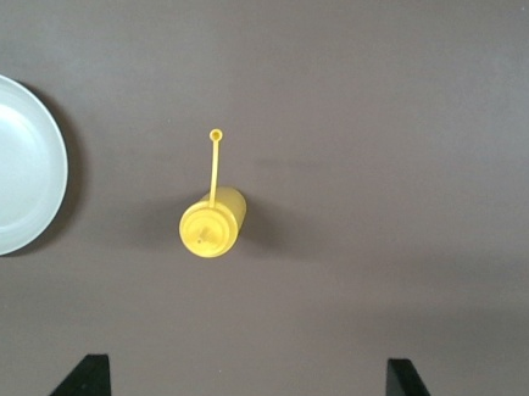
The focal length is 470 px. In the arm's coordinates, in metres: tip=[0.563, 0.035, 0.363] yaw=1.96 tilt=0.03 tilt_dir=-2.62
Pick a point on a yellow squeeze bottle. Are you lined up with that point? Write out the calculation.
Yellow squeeze bottle: pixel (211, 224)
Going straight down, the gripper lands at: (272, 223)
Error right in the picture: about -0.046 m
Error up in the picture: about 0.021 m
Picture right, in the arm's axes = (cos(yaw), sin(yaw)) = (cos(1.96), sin(1.96)) = (-0.379, 0.925)
Picture up, in the arm's axes = (-sin(yaw), cos(yaw)) = (-0.925, -0.379)
Move = error right * picture right + error up * picture up = -0.046 * (-0.379, 0.925) + 0.021 * (-0.925, -0.379) = (-0.002, -0.051) m
Target = tip + move = (0.563, 0.035) + (-0.002, -0.051) = (0.561, -0.016) m
Length of the move = sqrt((-0.002)^2 + (-0.051)^2) = 0.051 m
Lined up (within 0.02 m)? 0.051 >= 0.02, so no
